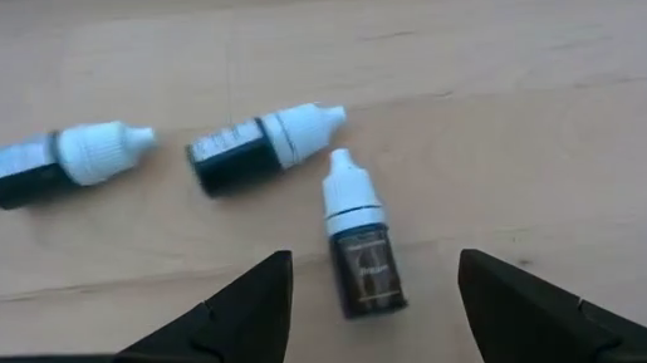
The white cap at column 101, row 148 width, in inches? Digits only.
0.6
